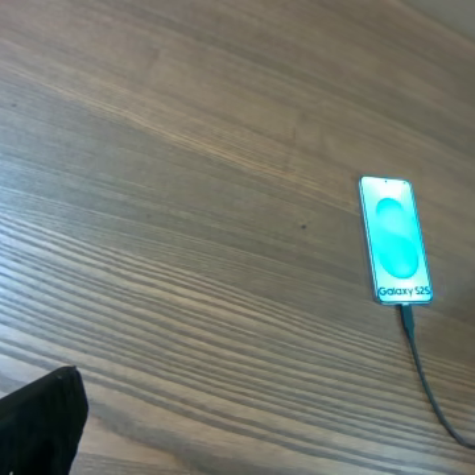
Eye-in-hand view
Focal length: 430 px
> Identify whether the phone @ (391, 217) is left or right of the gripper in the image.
It's right for the phone @ (391, 217).
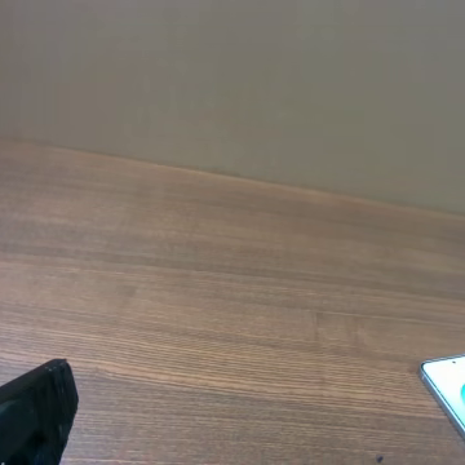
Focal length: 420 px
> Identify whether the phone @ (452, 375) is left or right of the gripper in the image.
It's right for the phone @ (452, 375).
